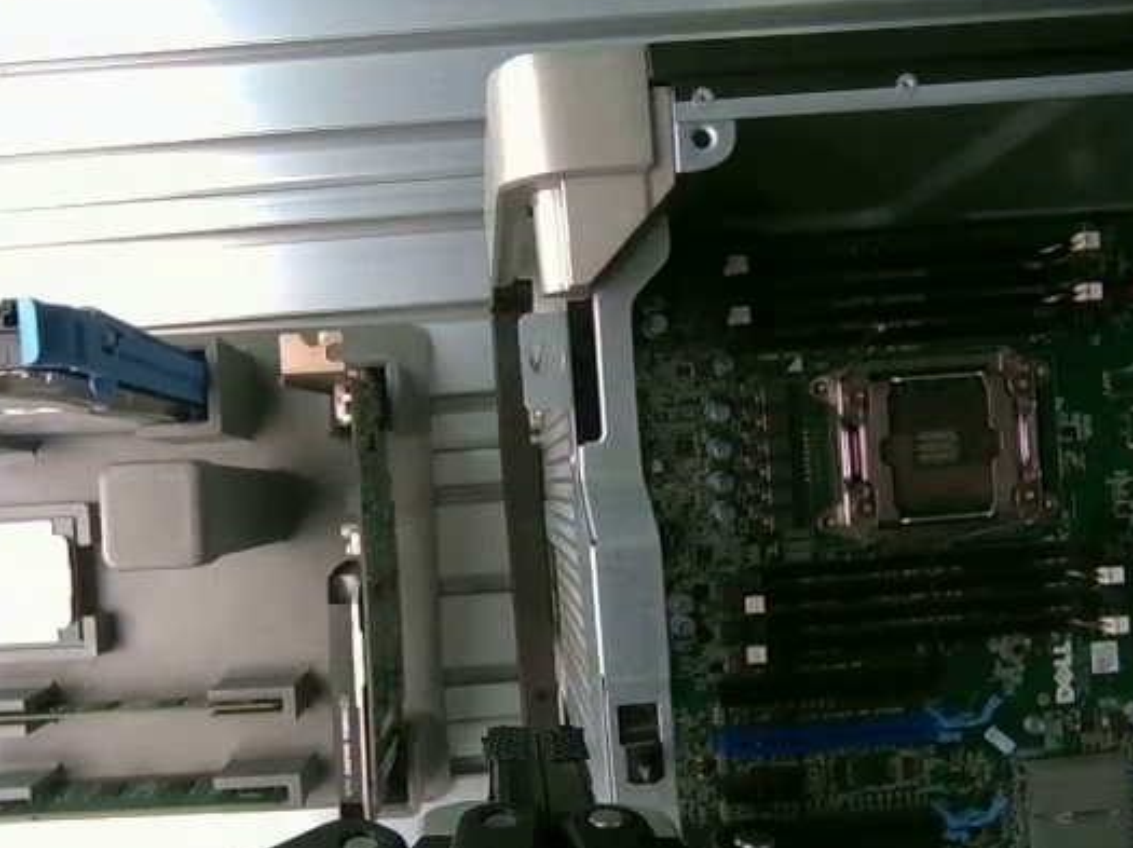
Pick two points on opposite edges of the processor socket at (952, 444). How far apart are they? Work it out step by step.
Actual span ≈ 8.6 cm
Edge pixels: (833, 452), (1036, 439)
Span in pixels = √((1036 - 833)² + (452 - 439)²) = 203 px
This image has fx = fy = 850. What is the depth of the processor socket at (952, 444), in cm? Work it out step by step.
Depth = focal length × actual span / span in pixels = 850 × 8.6 / 203 = 36.0 cm
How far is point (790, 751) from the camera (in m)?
0.356
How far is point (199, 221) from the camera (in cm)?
37.4
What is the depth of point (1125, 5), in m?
0.367
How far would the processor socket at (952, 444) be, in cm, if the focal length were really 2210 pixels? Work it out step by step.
Depth = focal length × actual span / span in pixels = 2210 × 8.6 / 203 = 93.6 cm
